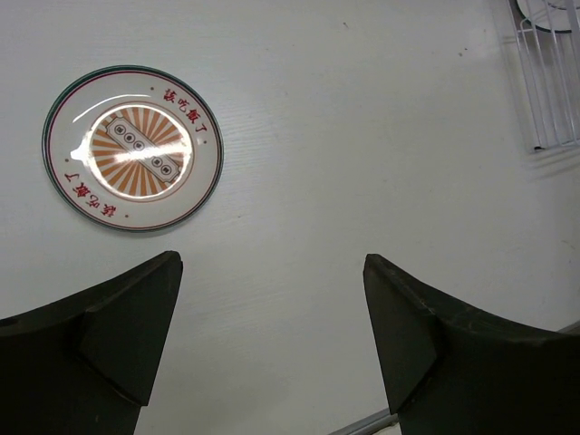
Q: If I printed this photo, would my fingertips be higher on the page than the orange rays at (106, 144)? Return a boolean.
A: False
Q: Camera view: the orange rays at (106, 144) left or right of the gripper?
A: Left
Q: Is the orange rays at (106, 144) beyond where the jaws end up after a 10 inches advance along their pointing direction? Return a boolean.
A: False
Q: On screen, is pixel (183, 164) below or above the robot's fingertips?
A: Above
